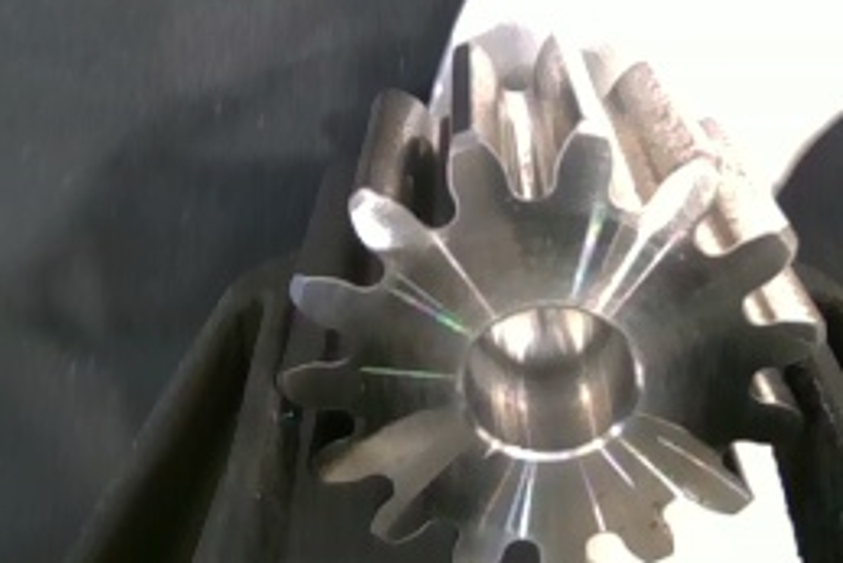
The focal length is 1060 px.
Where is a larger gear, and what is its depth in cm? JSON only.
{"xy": [567, 330], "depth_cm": 10.3}
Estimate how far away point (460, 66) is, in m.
0.114
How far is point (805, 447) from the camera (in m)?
0.101
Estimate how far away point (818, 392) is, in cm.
9.7
